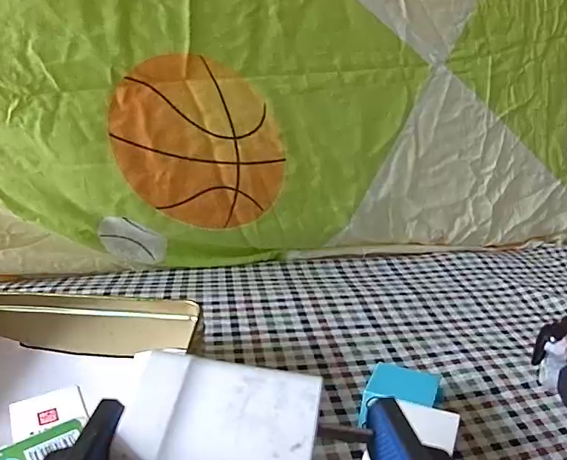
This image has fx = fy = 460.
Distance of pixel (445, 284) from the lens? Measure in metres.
0.423 metres
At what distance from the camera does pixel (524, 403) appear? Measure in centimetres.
25.1 centimetres
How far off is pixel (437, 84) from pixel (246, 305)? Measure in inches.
11.4 inches
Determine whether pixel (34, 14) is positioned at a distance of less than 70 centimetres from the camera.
yes
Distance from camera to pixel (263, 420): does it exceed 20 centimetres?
no
